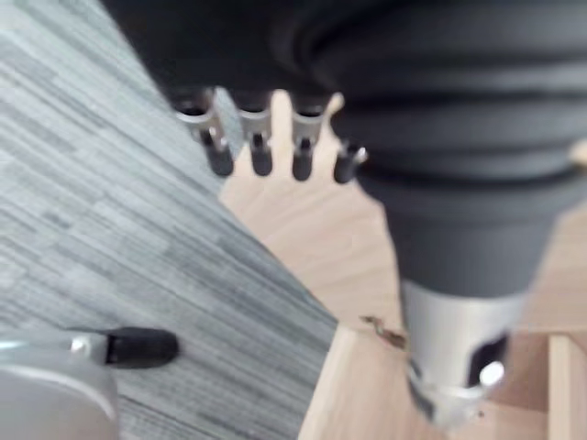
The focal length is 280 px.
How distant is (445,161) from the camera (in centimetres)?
5.1

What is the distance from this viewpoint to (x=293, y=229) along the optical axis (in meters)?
0.47

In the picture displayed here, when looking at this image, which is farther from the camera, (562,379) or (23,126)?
(23,126)

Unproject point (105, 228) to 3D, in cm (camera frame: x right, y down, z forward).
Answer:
(-36.8, 0.5, 52.3)

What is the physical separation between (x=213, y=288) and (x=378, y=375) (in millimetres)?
413

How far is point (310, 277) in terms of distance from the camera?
571mm

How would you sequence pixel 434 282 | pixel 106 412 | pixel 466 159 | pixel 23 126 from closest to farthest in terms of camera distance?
pixel 466 159 → pixel 434 282 → pixel 106 412 → pixel 23 126

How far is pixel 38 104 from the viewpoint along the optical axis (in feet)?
1.74

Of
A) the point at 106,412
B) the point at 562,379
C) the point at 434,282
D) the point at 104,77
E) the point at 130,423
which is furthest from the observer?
the point at 104,77

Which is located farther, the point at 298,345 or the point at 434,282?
the point at 298,345

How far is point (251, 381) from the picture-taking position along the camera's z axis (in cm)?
56.4

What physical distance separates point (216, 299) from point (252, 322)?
0.09 meters

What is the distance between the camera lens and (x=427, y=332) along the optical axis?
89mm

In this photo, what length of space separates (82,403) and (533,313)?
1.408ft

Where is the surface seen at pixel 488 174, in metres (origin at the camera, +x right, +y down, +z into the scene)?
(0.035, -0.010, 0.052)

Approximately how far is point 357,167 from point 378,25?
0.03m

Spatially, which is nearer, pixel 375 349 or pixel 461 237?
pixel 461 237

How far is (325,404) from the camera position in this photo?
571mm

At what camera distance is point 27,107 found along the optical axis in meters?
0.52

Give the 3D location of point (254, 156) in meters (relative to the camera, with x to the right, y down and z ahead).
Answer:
(-0.025, -0.038, 0.149)

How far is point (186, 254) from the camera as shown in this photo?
1.893 feet

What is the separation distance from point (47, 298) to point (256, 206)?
374 millimetres

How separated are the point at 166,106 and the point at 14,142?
0.28 m
